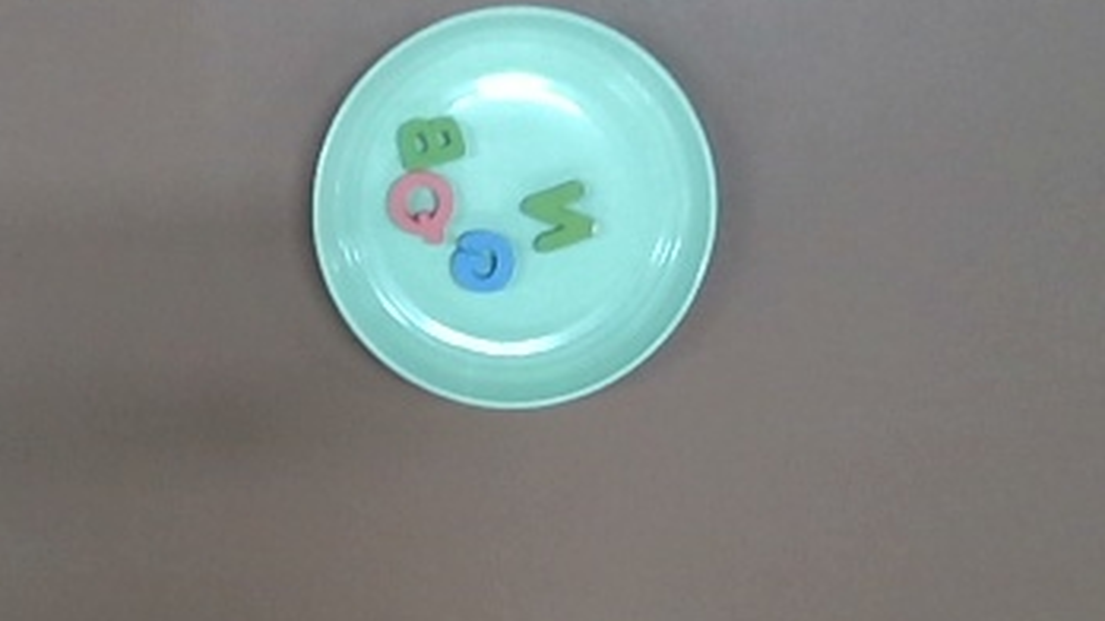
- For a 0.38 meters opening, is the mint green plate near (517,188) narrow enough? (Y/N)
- Y
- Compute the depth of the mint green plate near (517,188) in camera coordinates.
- About 62 centimeters.
